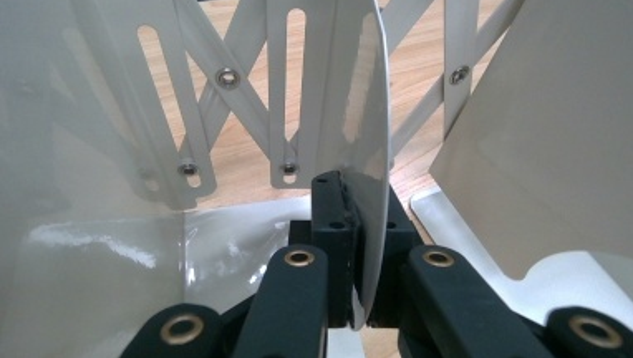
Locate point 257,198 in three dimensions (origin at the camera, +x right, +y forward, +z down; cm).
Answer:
(-3.6, 22.2, 1.2)

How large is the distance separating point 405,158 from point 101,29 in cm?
19.3

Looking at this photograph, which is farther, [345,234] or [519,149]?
[519,149]

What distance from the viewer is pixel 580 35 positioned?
0.125m

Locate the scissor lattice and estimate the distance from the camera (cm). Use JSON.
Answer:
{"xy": [226, 77], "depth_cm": 15.2}

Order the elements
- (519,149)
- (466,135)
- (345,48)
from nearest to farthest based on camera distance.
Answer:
(345,48), (519,149), (466,135)

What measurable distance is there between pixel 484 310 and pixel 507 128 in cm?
14.2

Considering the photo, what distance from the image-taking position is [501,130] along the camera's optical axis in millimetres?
181

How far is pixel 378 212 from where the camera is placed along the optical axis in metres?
0.080

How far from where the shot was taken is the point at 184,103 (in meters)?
0.158

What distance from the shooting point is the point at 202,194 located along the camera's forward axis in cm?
19.8

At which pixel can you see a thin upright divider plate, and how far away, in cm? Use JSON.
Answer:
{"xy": [372, 106], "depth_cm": 8.2}

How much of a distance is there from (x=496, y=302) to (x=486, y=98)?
0.147 m

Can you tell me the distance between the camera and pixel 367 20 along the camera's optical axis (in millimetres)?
82

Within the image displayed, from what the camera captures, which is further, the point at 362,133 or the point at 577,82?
the point at 577,82

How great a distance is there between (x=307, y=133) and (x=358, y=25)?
86 millimetres

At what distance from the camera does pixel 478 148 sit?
196mm

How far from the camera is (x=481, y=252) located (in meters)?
0.215

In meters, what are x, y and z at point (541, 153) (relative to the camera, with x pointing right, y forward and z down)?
(0.104, 0.167, -0.012)
